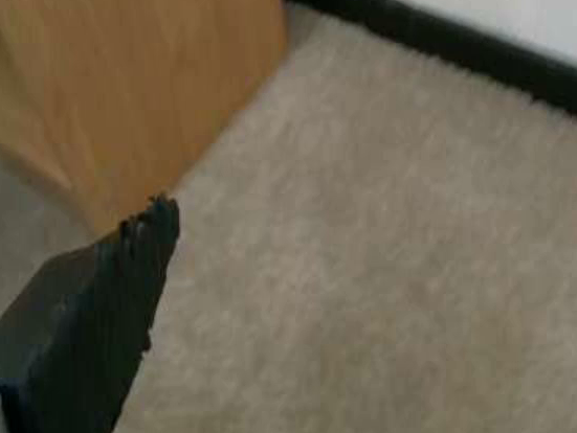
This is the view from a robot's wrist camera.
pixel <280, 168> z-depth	57.3cm
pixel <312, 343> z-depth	44.6cm
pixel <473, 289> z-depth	44.8cm
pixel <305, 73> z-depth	65.7cm
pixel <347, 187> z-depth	54.1cm
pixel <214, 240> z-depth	53.0cm
